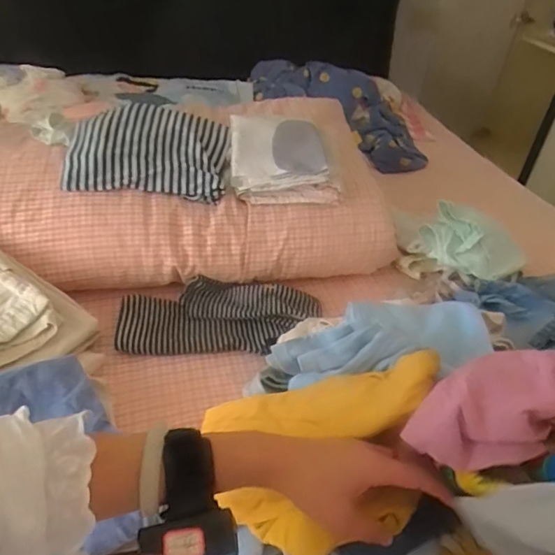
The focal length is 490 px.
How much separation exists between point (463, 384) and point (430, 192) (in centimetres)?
99.7

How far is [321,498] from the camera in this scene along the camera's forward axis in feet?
1.229

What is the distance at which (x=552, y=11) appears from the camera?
219.2 cm

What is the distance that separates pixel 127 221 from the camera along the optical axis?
29.97 inches

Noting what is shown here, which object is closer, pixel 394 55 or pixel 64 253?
pixel 64 253

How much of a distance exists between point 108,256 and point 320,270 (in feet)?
1.175

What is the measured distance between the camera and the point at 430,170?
1362mm

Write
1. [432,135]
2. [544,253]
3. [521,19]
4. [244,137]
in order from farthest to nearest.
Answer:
[521,19]
[432,135]
[544,253]
[244,137]

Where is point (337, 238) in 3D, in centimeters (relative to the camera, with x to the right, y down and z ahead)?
(10.4, -6.9, 85.3)

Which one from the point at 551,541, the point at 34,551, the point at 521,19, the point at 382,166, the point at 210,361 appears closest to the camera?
the point at 551,541

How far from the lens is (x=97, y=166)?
790 millimetres

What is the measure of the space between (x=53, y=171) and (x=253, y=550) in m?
0.627

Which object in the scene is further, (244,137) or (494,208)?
(494,208)

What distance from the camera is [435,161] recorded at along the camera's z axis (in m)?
1.375

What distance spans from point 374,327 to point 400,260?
1.483ft

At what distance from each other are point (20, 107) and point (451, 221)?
1.005 m

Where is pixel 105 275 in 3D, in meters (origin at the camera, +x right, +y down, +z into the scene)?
(-0.270, -0.004, 0.774)

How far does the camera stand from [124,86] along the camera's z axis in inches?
54.01

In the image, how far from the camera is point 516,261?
0.905m

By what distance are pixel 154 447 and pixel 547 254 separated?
102.6cm

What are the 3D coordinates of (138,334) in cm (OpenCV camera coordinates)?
(-21.1, 8.6, 74.1)

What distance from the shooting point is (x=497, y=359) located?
41.0 cm

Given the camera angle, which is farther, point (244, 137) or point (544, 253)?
point (544, 253)
